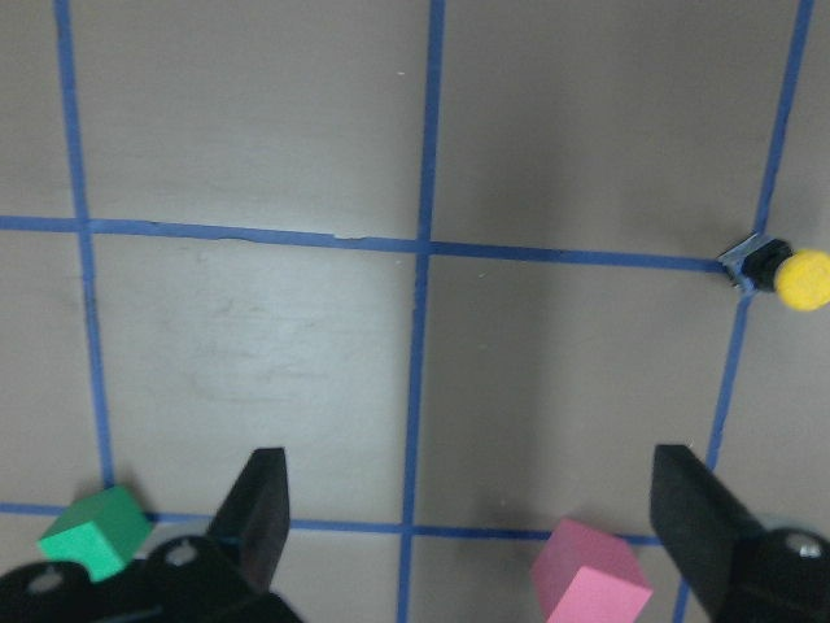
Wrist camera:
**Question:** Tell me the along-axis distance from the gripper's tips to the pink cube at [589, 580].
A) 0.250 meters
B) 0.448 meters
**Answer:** A) 0.250 meters

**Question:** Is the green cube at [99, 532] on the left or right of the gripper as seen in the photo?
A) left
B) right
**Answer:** A) left

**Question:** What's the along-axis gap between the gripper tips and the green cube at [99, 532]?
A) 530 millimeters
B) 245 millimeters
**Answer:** B) 245 millimeters

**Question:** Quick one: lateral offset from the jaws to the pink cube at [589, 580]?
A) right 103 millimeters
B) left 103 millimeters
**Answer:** A) right 103 millimeters

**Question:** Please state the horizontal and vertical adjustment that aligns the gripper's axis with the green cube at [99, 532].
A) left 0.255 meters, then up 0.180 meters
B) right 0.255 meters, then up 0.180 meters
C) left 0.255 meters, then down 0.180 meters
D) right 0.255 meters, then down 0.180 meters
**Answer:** C) left 0.255 meters, then down 0.180 meters

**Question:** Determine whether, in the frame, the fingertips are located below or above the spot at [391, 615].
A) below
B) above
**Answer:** B) above

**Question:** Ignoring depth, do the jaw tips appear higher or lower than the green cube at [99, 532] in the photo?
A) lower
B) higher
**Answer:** B) higher

